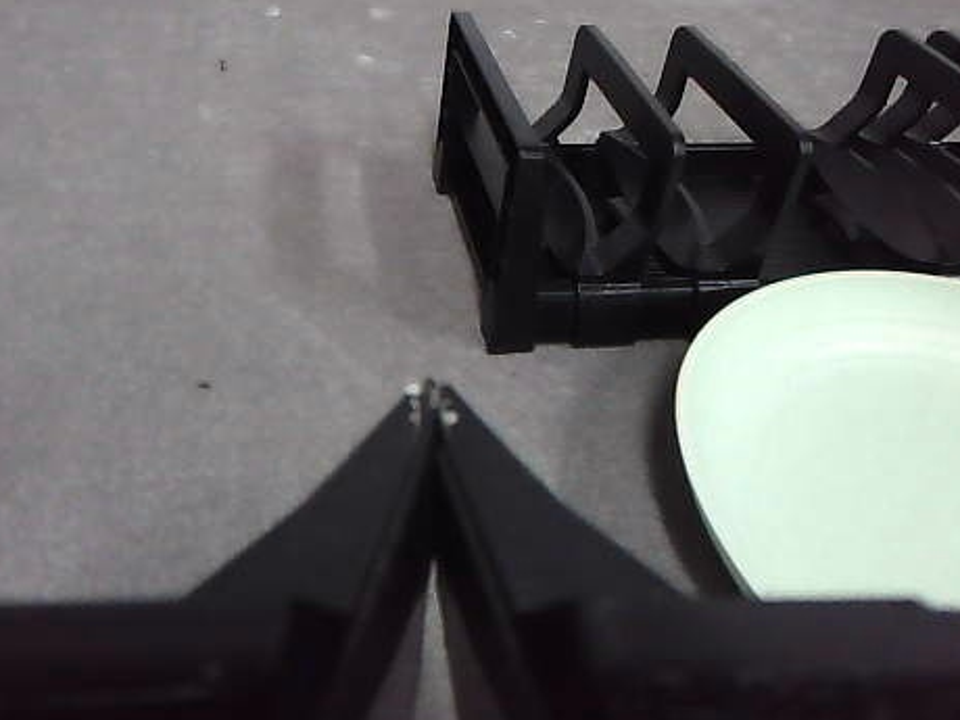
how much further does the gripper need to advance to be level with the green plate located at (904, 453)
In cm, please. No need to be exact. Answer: Still 14 cm.
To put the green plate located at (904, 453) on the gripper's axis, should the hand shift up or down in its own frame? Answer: It's down in the gripper's frame.
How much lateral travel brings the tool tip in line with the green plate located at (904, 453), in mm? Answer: About 150 mm to the right, I think.
